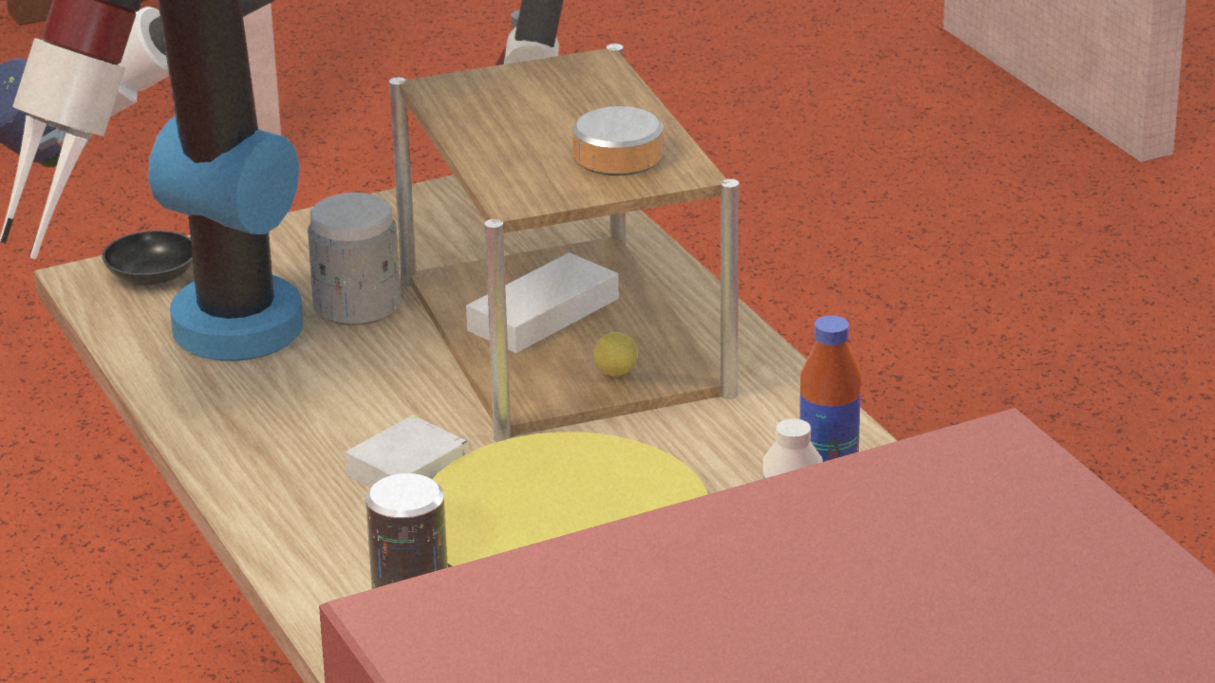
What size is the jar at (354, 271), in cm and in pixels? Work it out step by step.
Physical size ≈ 13.3 cm
Opposite edges: (349, 192), (358, 324)
Size in pixels = √((358 - 349)² + (324 - 192)²) = 132 px
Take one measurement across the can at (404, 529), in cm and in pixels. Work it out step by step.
Physical size ≈ 6.5 cm
Opposite edges: (367, 532), (445, 527)
Size in pixels = √((445 - 367)² + (532 - 527)²) = 78 px
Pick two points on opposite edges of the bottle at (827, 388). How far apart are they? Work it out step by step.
Physical size ≈ 5.3 cm
Opposite edges: (800, 388), (860, 389)
Size in pixels = √((860 - 800)² + (389 - 388)²) = 60 px
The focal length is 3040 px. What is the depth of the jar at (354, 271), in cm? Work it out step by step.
Distance from the camera = focal length × physical size / size in pixels = 3040 × 13.3 / 132 = 306.3 cm
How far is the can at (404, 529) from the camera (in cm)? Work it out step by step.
Distance from the camera = focal length × physical size / size in pixels = 3040 × 6.5 / 78 = 253.3 cm
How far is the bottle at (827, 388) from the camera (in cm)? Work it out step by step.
Distance from the camera = focal length × physical size / size in pixels = 3040 × 5.3 / 60 = 268.5 cm
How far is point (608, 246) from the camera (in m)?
3.176
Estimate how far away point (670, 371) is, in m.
2.948
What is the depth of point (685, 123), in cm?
491.0
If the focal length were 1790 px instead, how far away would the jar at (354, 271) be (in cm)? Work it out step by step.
Distance from the camera = focal length × physical size / size in pixels = 1790 × 13.3 / 132 = 180.4 cm
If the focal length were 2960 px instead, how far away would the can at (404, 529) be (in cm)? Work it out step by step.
Distance from the camera = focal length × physical size / size in pixels = 2960 × 6.5 / 78 = 246.7 cm
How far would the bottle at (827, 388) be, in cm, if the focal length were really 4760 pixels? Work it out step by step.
Distance from the camera = focal length × physical size / size in pixels = 4760 × 5.3 / 60 = 420.5 cm
